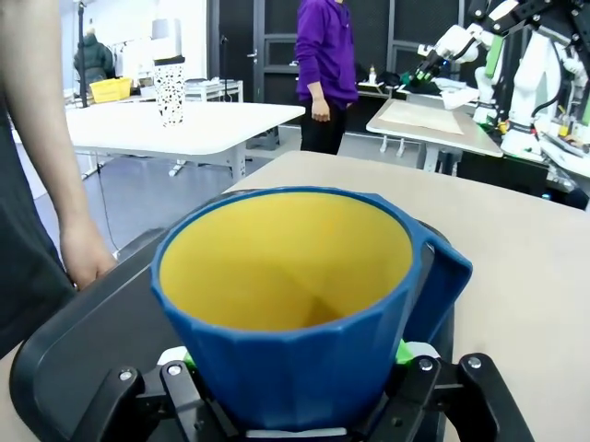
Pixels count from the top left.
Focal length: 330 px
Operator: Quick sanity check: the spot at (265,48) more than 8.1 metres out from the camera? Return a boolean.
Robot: False
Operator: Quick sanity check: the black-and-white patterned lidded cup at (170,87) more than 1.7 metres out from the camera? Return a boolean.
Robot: False
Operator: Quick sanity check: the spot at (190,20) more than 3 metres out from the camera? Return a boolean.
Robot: True
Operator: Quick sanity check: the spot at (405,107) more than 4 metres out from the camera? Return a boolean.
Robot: False
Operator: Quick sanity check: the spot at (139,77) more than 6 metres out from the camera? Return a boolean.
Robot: False
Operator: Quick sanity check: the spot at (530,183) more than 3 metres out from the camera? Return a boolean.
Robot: False
